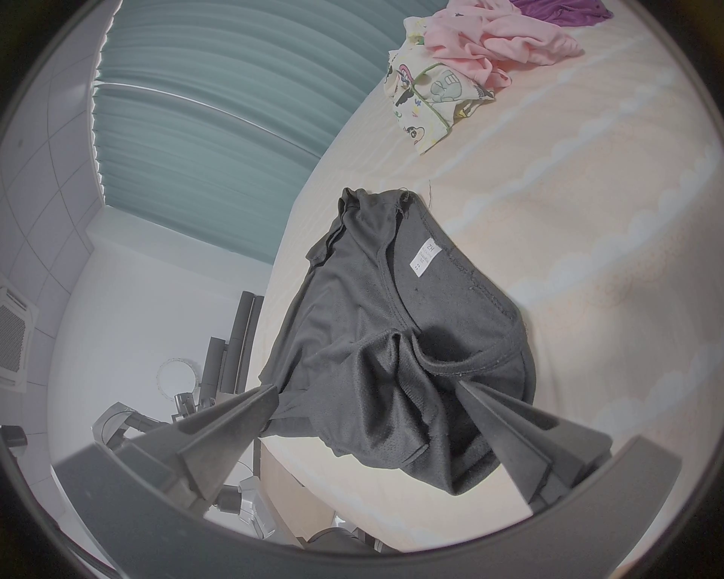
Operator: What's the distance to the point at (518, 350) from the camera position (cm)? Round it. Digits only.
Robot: 8
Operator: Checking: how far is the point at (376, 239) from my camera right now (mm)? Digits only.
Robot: 225
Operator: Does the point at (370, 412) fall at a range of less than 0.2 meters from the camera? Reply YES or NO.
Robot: YES
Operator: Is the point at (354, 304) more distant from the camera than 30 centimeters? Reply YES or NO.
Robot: NO
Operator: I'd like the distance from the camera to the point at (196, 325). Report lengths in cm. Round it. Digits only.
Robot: 180
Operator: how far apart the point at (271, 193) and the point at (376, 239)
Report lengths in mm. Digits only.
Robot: 1887
